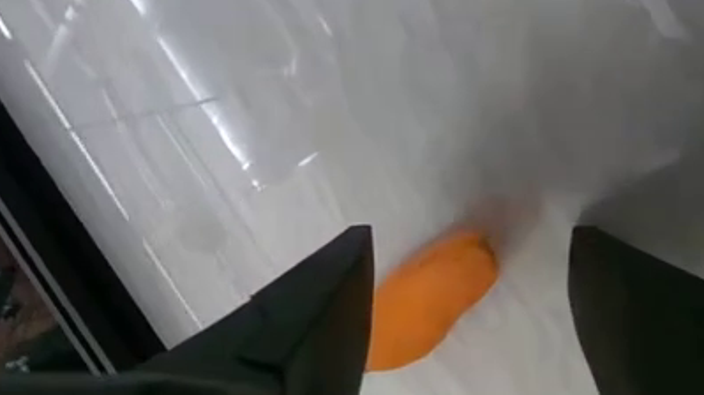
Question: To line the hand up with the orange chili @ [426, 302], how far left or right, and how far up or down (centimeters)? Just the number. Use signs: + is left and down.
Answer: +1.1, +1.2

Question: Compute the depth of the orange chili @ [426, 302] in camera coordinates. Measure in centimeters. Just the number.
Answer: 11.3

